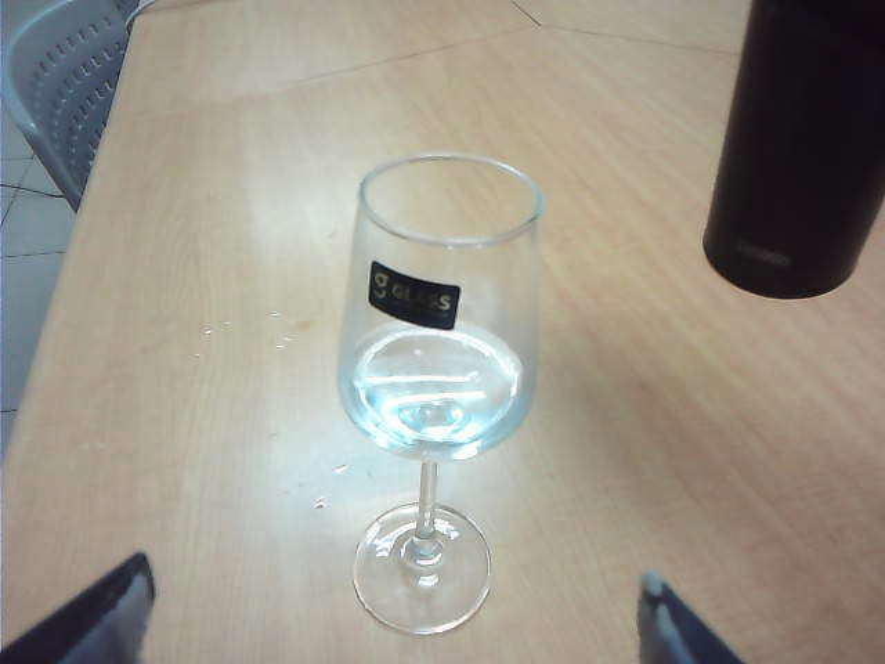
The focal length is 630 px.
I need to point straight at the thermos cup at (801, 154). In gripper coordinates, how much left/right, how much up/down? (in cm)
right by 12.5 / up by 2.9
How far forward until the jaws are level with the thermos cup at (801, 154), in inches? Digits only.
6.0
